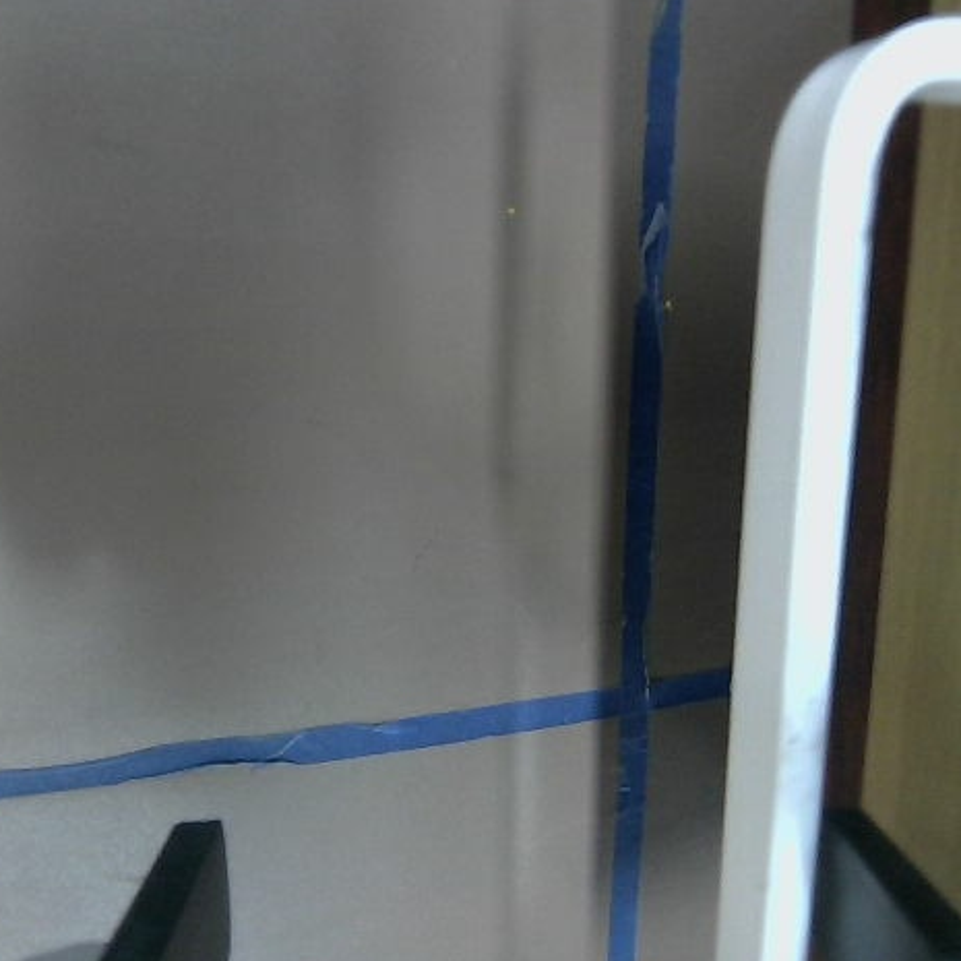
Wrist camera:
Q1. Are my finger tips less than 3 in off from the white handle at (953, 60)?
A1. no

